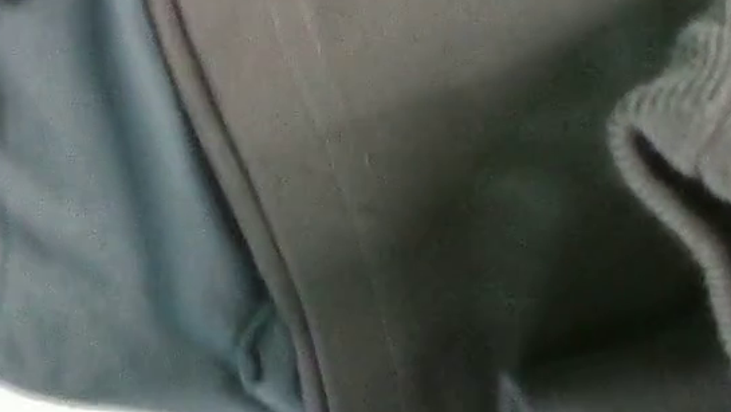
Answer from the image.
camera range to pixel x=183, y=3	0.214 m
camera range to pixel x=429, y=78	0.226 m
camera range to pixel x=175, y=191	0.220 m
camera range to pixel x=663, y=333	0.228 m
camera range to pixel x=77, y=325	0.222 m
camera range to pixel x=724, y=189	0.123 m
